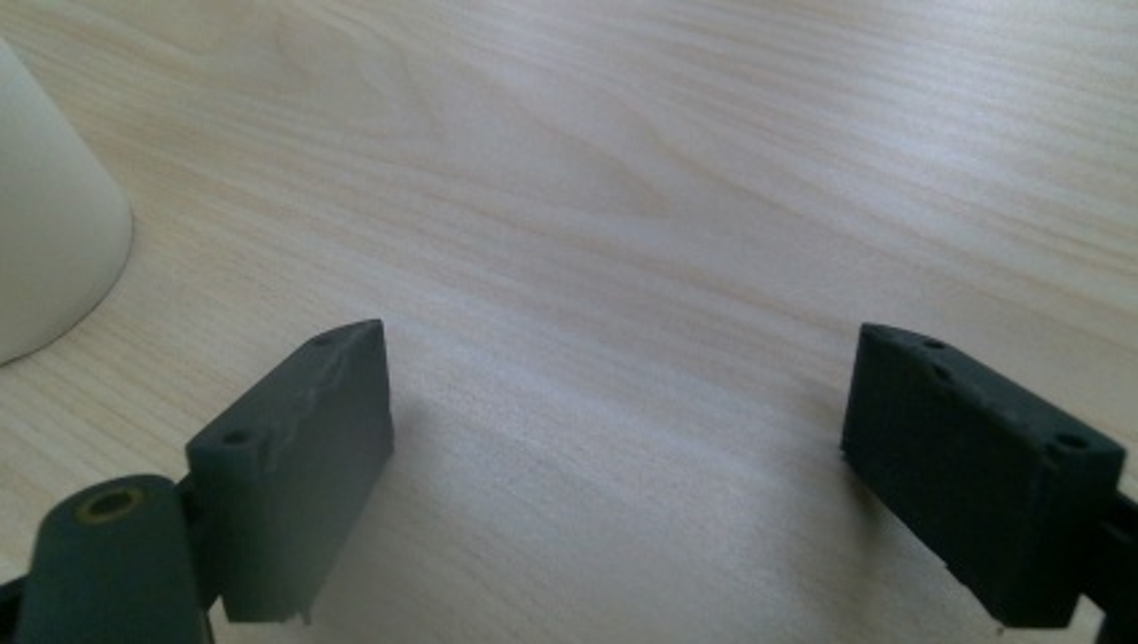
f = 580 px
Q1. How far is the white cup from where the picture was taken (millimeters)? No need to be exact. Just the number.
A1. 104

